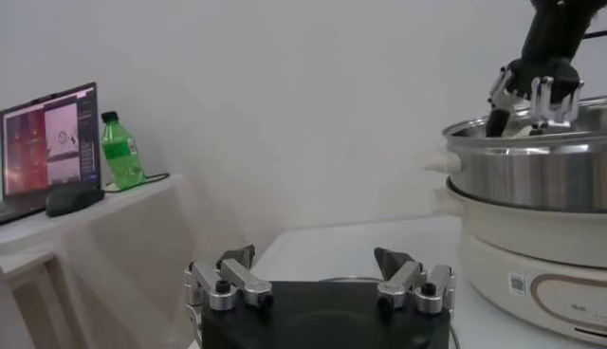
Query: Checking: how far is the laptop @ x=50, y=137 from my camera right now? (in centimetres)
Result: Somewhere near 80.1 centimetres.
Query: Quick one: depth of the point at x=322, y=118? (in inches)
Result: Around 29.0 inches.
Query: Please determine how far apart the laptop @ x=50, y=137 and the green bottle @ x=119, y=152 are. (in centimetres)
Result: Roughly 30.1 centimetres.
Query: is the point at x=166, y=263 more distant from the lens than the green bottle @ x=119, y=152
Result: yes
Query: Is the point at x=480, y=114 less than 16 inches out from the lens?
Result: no
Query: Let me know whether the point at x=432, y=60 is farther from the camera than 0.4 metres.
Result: yes
